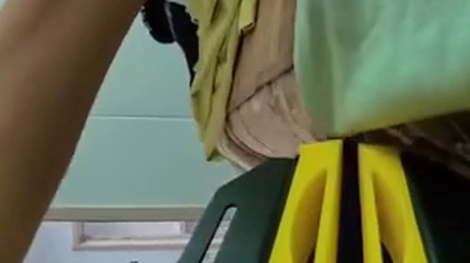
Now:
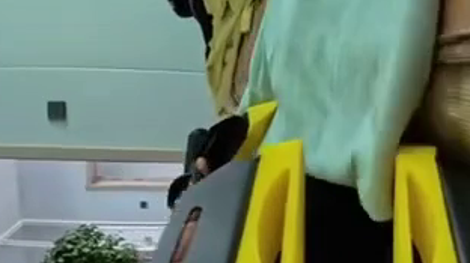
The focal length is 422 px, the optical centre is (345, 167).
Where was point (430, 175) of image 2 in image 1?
moved
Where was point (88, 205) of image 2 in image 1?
out of view
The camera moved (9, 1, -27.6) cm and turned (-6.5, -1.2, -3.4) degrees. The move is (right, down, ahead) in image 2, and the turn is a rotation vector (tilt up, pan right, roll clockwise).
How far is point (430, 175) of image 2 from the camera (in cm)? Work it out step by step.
Match in image 1: it moved, so can't triangulate
Depth ≈ 10.5 cm
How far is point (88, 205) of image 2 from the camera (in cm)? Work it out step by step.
Match in image 1: out of view, so can't triangulate
Depth ≈ 424.6 cm
